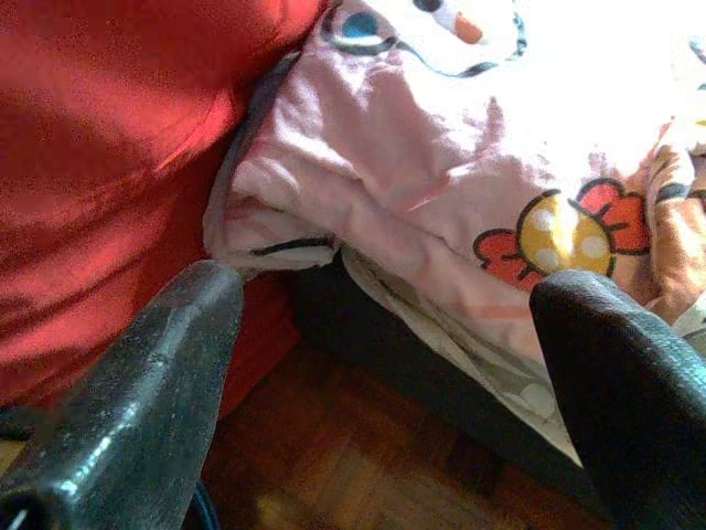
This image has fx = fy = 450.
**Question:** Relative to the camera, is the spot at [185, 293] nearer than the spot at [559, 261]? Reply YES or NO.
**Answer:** YES

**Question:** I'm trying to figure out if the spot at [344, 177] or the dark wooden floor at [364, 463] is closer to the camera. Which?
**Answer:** spot at [344, 177]

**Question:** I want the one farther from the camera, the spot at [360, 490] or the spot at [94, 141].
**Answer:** spot at [360, 490]

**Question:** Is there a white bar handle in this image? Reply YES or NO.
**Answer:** NO

